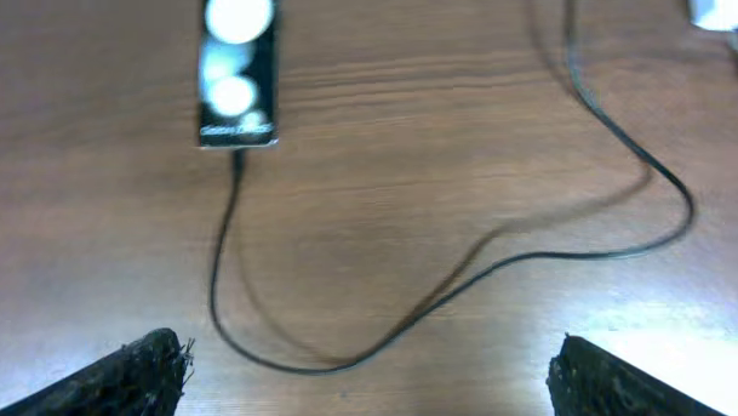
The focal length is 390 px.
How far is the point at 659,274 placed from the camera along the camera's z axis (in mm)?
289

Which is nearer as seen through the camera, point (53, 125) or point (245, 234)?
point (245, 234)

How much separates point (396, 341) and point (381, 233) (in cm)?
8.6

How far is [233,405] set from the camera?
1.063ft

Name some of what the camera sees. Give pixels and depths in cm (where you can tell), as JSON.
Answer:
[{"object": "phone", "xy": [239, 69], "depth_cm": 34.1}, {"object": "cable", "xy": [473, 279]}]

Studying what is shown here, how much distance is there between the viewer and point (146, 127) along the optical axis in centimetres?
35.3

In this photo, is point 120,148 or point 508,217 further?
point 120,148

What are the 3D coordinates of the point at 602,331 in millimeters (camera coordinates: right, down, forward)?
(176, 93, 292)

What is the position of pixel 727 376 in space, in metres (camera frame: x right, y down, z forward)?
(0.259, 0.122, 0.279)

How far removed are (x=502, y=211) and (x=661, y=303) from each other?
133 mm

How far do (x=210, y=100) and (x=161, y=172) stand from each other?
0.254 feet

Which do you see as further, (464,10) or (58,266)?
(58,266)

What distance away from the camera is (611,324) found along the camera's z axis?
291 millimetres

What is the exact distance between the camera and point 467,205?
0.311m

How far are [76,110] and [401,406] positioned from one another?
0.390 meters

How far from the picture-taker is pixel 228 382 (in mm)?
326

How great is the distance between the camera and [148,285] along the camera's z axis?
1.121 ft

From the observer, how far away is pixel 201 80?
34.5 centimetres
